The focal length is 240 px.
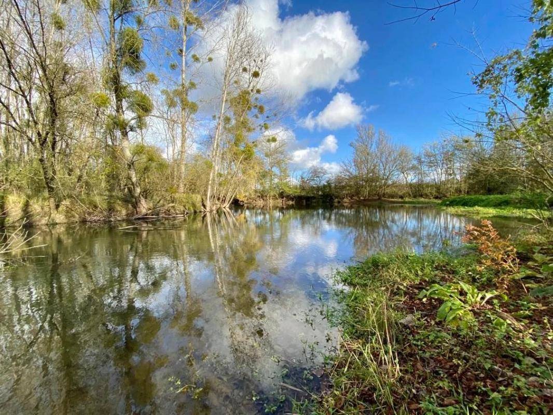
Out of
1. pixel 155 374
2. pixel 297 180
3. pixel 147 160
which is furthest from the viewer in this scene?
pixel 297 180

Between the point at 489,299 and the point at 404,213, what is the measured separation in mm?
17393

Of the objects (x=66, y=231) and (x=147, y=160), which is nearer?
(x=66, y=231)

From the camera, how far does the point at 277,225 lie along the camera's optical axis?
44.2 feet

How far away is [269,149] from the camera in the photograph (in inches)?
997

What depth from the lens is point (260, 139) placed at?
18.0 meters

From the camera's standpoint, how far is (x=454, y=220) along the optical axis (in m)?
13.9

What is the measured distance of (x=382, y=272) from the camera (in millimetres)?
4504

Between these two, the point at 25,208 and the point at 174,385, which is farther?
the point at 25,208

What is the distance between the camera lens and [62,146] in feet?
31.4

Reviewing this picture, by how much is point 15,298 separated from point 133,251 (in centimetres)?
314

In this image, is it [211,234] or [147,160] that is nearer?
[211,234]

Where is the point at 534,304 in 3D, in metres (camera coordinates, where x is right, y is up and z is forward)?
(2.94, -1.10, 2.69)

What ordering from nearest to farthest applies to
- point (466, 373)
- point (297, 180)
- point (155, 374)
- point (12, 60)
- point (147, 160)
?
1. point (466, 373)
2. point (155, 374)
3. point (12, 60)
4. point (147, 160)
5. point (297, 180)

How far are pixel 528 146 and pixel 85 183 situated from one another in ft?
48.6

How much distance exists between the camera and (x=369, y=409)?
1688mm

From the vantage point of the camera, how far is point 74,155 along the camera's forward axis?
29.1 feet

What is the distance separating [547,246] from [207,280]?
6.32 metres

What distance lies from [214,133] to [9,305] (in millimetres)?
16367

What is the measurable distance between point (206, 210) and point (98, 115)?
10735 millimetres

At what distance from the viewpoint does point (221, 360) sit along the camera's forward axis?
249 centimetres

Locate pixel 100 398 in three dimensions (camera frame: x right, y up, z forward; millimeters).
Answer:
(-1497, -1625, 2008)

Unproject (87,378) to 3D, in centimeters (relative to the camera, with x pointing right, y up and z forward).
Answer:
(-178, -162, 223)
